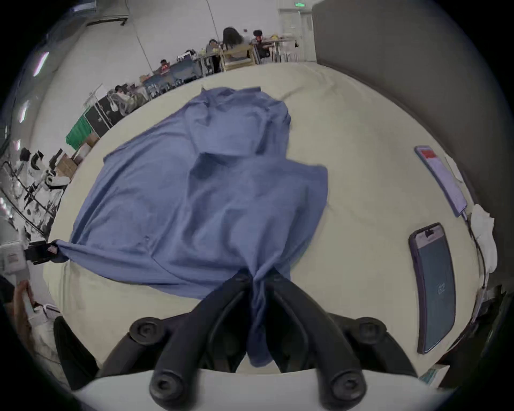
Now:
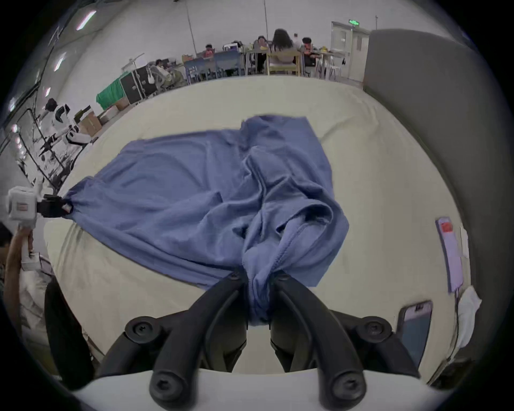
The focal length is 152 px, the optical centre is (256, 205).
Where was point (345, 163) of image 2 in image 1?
[304, 116]
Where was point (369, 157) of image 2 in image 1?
[329, 108]
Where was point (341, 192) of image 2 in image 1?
[305, 137]
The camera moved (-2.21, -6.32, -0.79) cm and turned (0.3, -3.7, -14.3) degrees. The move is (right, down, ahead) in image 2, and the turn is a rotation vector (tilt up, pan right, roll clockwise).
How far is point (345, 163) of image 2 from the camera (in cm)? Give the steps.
Same point in image 1: (304, 116)
Lens distortion: too large to triangulate
Depth by eye ≈ 26.5 cm
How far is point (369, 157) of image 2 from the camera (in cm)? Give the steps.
Same point in image 1: (329, 108)
Lens distortion: too large to triangulate
Depth by eye ≈ 27.4 cm
